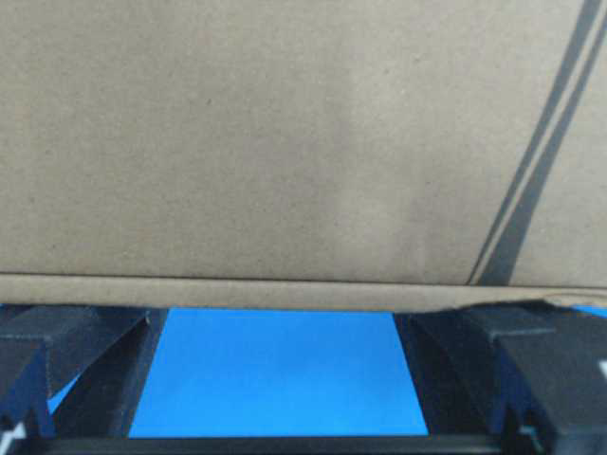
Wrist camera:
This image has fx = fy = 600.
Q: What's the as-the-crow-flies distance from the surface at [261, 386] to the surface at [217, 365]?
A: 0.019 meters
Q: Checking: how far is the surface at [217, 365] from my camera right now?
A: 0.232 meters
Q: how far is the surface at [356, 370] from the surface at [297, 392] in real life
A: 0.024 meters
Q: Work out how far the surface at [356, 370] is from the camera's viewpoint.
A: 0.229 meters
